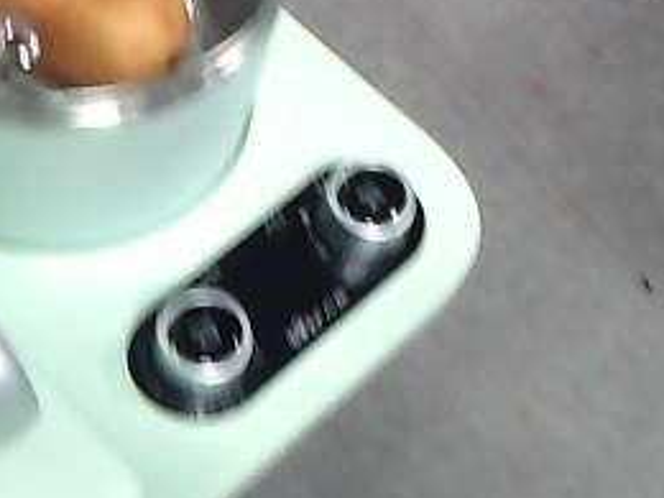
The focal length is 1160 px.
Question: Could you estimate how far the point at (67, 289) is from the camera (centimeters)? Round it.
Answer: 41 centimeters

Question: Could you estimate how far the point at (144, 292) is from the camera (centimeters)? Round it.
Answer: 41 centimeters

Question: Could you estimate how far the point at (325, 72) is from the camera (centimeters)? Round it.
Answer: 47 centimeters

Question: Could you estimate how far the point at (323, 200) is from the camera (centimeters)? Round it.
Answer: 43 centimeters

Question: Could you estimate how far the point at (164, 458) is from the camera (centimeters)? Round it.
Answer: 39 centimeters

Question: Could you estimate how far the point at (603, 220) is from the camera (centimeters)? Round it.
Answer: 53 centimeters

